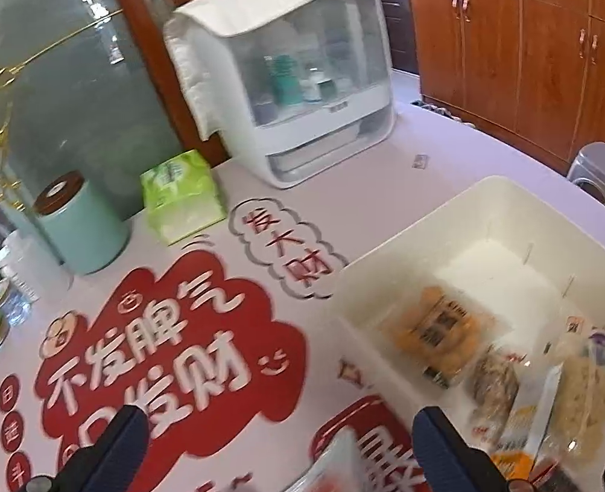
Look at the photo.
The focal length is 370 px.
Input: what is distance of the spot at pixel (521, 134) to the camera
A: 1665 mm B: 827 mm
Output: A: 1665 mm
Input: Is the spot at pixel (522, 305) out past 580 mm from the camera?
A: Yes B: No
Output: B: No
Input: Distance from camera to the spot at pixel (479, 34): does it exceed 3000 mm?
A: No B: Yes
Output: A: No
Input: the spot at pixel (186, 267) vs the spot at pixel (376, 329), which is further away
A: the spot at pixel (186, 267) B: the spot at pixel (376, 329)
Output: A: the spot at pixel (186, 267)
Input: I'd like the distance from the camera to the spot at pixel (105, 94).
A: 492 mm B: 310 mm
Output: A: 492 mm
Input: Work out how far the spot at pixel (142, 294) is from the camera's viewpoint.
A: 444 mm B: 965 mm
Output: A: 444 mm
